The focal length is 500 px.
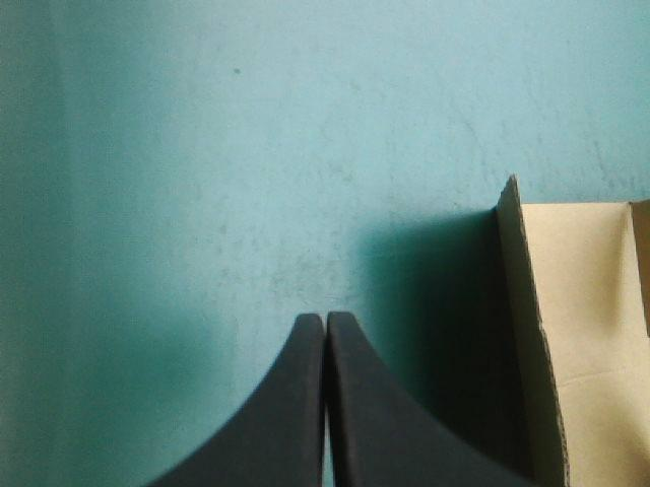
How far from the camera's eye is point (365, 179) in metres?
0.278

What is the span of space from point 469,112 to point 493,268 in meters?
0.097

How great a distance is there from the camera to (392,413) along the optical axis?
0.248 feet

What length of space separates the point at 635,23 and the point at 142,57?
356mm

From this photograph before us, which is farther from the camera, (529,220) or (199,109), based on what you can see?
(529,220)

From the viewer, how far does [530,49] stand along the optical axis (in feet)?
1.112

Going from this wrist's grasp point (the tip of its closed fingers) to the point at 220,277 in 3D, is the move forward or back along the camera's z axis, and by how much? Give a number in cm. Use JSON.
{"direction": "forward", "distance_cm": 12.1}

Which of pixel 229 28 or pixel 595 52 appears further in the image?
pixel 595 52

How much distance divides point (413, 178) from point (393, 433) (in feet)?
0.754

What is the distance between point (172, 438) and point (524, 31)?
322 millimetres

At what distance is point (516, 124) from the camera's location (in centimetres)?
32.2

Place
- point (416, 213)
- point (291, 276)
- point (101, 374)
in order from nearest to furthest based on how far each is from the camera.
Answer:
point (101, 374) → point (291, 276) → point (416, 213)

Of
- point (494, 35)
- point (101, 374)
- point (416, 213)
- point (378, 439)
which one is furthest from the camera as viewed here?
point (494, 35)

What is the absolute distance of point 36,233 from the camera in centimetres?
21.9

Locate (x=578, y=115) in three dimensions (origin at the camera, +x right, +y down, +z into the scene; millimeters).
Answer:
(174, -70, 342)

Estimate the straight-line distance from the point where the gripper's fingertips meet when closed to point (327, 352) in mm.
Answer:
21

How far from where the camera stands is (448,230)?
11.42 inches

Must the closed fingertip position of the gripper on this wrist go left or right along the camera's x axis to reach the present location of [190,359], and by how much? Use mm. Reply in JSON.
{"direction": "left", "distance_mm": 61}

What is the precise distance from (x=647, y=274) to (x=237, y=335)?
25.9 centimetres

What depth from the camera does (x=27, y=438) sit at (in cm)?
20.4

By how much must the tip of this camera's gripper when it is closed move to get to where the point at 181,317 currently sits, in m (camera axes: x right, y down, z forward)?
(-0.066, 0.014, 0.112)

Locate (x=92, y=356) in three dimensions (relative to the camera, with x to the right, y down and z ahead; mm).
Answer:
(-98, 59, 217)

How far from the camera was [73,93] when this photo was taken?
0.235m

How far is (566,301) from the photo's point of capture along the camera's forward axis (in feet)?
1.011

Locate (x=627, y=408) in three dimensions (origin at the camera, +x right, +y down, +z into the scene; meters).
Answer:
(0.186, 0.116, 0.308)

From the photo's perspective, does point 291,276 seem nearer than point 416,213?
Yes

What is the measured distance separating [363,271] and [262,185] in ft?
0.230
